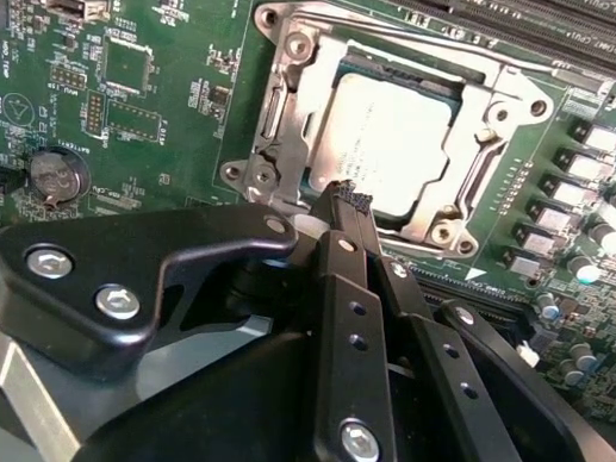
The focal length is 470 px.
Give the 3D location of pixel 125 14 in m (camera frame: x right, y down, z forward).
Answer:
(-0.061, -0.073, 0.159)

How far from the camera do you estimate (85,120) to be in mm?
177

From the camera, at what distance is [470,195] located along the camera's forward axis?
17.0 centimetres

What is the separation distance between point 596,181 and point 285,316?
0.126 meters

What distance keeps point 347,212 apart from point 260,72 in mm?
59

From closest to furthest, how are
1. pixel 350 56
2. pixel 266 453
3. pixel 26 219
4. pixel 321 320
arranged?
1. pixel 266 453
2. pixel 321 320
3. pixel 350 56
4. pixel 26 219

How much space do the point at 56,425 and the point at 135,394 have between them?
0.037 ft

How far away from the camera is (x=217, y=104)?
0.555ft

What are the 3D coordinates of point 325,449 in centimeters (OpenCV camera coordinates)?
(0.2, 2.8, 6.0)

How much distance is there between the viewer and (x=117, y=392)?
6.9cm

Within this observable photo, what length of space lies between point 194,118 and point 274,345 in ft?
0.370

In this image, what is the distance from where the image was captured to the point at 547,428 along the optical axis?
0.093m

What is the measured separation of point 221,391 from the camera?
0.070m

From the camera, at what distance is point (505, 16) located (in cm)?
14.5

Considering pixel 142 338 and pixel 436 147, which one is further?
pixel 436 147

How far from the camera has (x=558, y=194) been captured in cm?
16.3

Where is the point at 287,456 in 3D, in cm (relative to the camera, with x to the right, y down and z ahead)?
(-0.3, 3.1, 6.5)

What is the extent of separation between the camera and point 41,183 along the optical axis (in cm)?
18.4

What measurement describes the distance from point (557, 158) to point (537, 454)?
0.357 feet

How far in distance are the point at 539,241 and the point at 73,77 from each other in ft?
0.589

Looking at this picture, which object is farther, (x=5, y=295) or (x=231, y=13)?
(x=231, y=13)

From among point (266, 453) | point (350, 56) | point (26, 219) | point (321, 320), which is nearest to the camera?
point (266, 453)
